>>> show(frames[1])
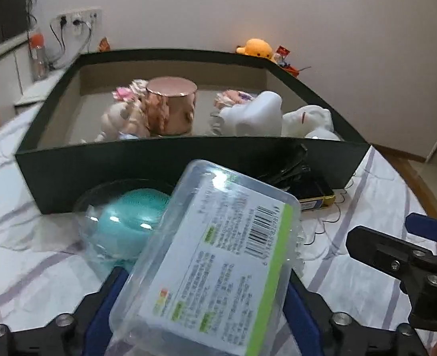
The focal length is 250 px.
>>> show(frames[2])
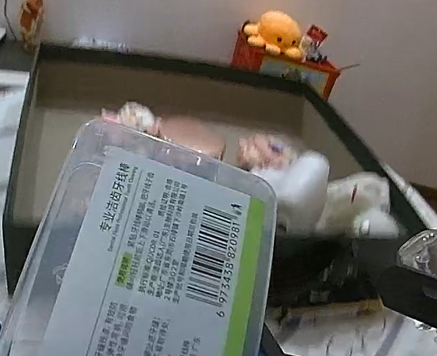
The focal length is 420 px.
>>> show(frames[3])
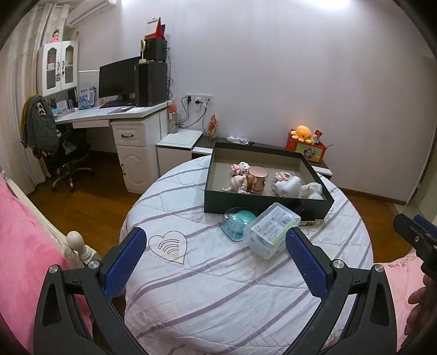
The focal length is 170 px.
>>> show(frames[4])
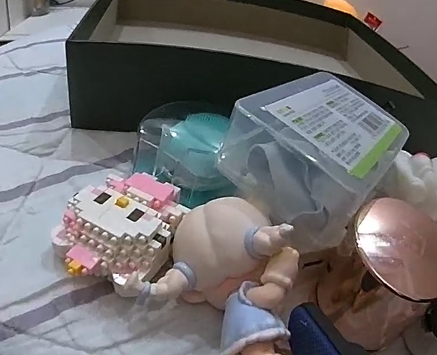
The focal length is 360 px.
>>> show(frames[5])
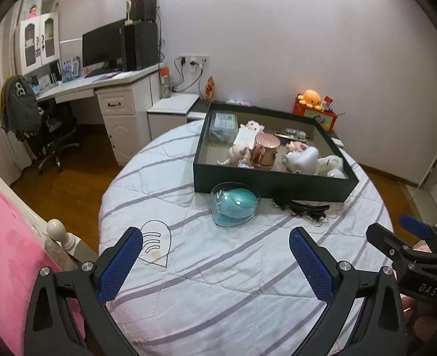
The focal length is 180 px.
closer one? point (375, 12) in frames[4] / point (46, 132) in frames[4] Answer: point (46, 132) in frames[4]
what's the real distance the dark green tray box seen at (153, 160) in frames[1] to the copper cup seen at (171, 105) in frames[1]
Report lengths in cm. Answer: 7.5 centimeters
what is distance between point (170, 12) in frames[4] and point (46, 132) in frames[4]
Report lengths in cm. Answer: 24.6 centimeters
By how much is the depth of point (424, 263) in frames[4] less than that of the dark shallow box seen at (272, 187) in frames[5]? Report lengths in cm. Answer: 14.4 centimeters
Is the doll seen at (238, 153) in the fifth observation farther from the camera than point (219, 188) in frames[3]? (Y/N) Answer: N
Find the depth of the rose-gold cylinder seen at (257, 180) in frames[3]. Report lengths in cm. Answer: 36.7 centimeters
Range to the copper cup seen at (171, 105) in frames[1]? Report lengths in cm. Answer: 20.0 centimeters
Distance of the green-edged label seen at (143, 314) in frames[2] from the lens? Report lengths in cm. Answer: 8.9 centimeters
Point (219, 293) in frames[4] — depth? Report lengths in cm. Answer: 12.1 centimeters
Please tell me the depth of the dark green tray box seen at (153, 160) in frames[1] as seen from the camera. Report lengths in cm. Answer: 14.4 centimeters
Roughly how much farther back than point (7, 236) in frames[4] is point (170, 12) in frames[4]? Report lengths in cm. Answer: 24.0 centimeters
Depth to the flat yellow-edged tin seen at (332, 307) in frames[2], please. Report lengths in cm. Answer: 25.3 centimeters
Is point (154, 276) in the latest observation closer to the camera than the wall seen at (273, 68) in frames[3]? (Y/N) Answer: Y
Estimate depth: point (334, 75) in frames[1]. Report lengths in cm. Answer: 149.8 centimeters
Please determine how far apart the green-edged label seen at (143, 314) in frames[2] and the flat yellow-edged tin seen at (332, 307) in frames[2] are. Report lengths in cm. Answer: 19.5 centimeters
